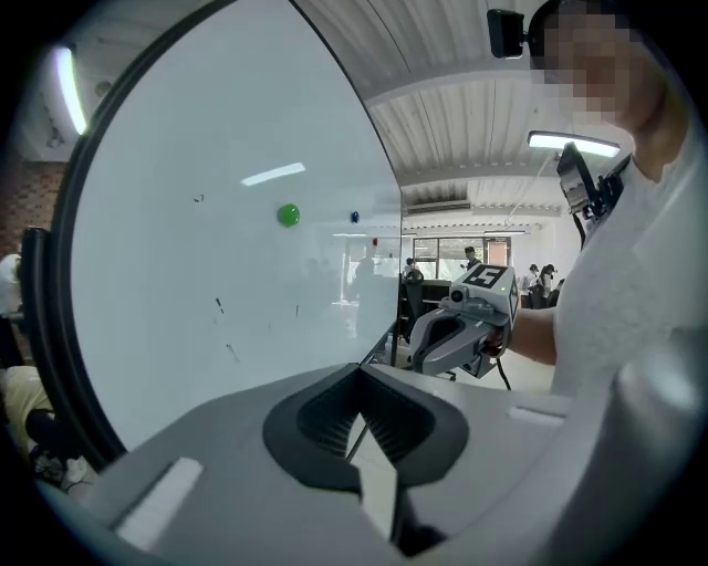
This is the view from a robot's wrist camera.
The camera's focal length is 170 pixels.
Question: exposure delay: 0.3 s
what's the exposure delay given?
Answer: the exposure delay is 0.3 s.

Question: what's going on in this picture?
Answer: a fisheye view from a gripper shows a whiteboard with a few small coloured round things on it, while a person in a white top stands to the right beside another grey gripper.

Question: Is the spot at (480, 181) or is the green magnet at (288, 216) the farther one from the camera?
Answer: spot at (480, 181)

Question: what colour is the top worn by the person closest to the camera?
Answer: it's white.

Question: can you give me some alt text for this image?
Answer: wide-angle gripper view of a whiteboard and a person in a bright indoor room.

